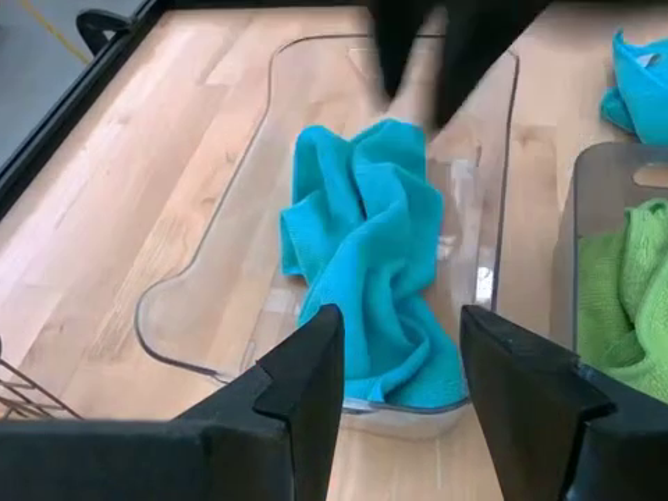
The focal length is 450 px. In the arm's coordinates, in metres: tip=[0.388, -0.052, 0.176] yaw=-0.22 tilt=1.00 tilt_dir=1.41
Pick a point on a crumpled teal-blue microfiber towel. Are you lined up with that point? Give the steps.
Crumpled teal-blue microfiber towel: pixel (370, 251)
Where the gripper would land, going straight down: (408, 483)
Offset right in the picture ≈ -0.015 m
Offset up in the picture ≈ 0.118 m
Picture right, in the arm's axes = (cos(yaw), sin(yaw)) = (cos(-0.22), sin(-0.22)) = (0.976, -0.218)
Picture up, in the arm's axes = (-sin(yaw), cos(yaw)) = (0.218, 0.976)
Move = offset right × picture right + offset up × picture up = -0.015 × (0.976, -0.218) + 0.118 × (0.218, 0.976) = (0.011, 0.118) m
New position = tip + move = (0.388, -0.052) + (0.011, 0.118) = (0.399, 0.066) m
Length of the move = √(0.011² + 0.118²) = 0.119 m
Lined up (within 0.02 m)? 0.119 ≥ 0.02, so no
